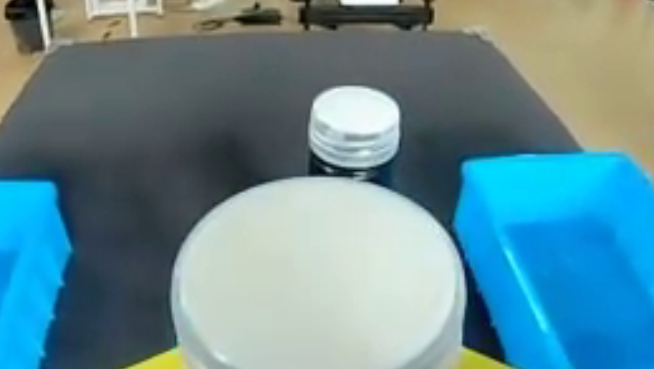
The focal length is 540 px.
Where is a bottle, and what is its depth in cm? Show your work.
Pixel: (354, 135)
Opposite edges: (308, 127), (401, 140)
Span in the image = sqrt((401 - 308)^2 + (140 - 127)^2) = 94 px
Real span: about 4.0 cm
Depth = focal length * real span / span in the image = 540 * 4.0 / 94 = 23.0 cm
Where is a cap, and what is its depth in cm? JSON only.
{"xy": [314, 286], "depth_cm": 6.5}
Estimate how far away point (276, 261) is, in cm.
6.8
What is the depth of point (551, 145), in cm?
58.0
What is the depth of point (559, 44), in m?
2.770
